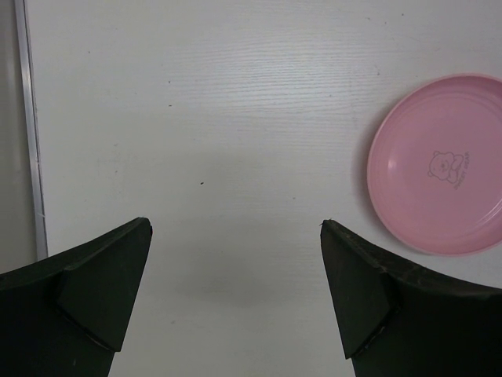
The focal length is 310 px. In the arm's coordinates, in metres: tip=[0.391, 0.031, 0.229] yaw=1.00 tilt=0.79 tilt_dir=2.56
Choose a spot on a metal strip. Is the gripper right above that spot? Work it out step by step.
Metal strip: pixel (30, 125)
Going straight down, the gripper lands at: (240, 189)
Offset right in the picture: about -0.248 m
Offset up in the picture: about 0.075 m
Picture right, in the arm's axes = (cos(yaw), sin(yaw)) = (cos(1.00), sin(1.00)) = (0.540, 0.841)
Picture up, in the arm's axes = (-sin(yaw), cos(yaw)) = (-0.841, 0.540)
Move = offset right * picture right + offset up * picture up = -0.248 * (0.540, 0.841) + 0.075 * (-0.841, 0.540) = (-0.197, -0.168) m
New position = tip + move = (0.391, 0.031) + (-0.197, -0.168) = (0.194, -0.137) m
Length of the move = sqrt((-0.197)^2 + (-0.168)^2) = 0.259 m
Lined up (within 0.02 m)? 0.259 >= 0.02, so no
